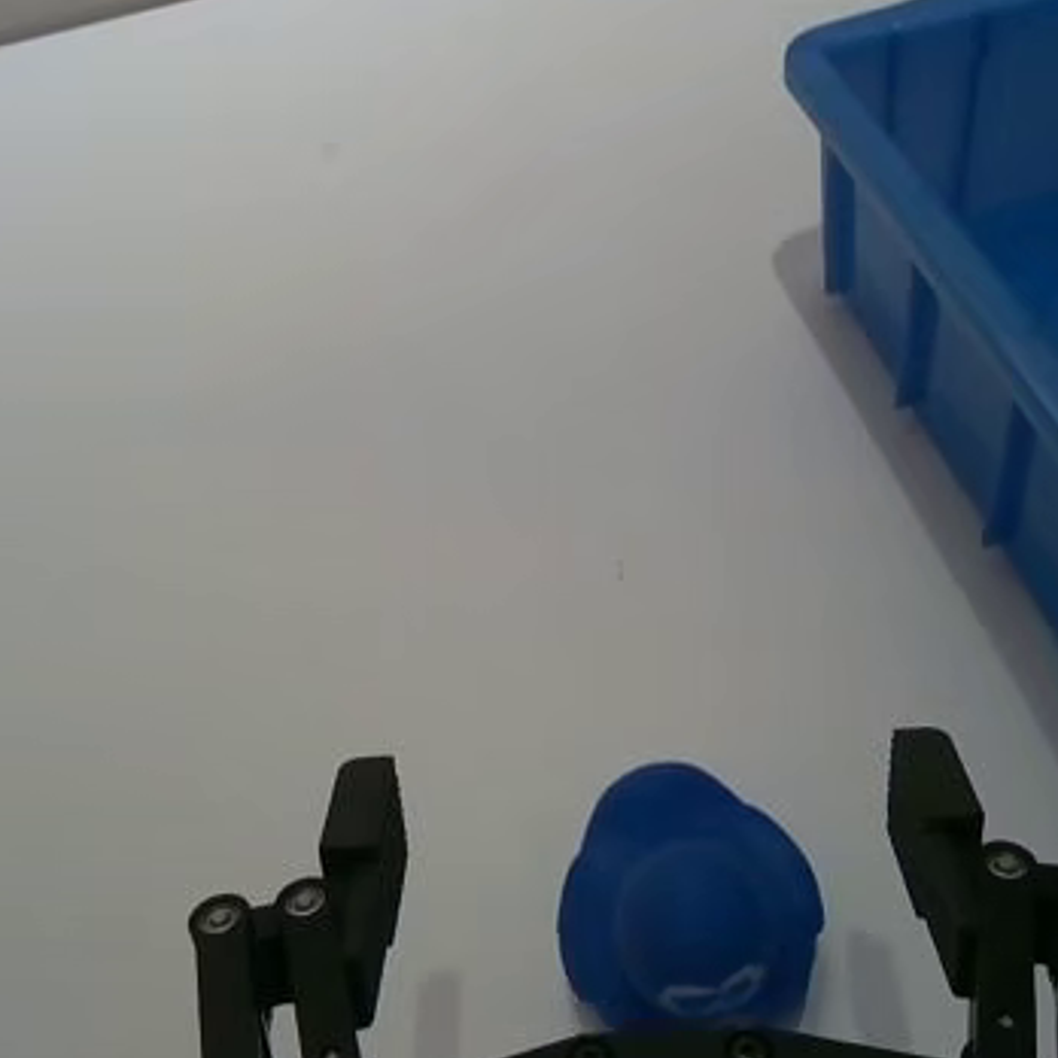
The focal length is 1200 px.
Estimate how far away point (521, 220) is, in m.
0.368
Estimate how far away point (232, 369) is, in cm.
33.6
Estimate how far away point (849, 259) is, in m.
0.317
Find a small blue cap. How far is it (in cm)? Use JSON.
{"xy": [691, 895], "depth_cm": 19.7}
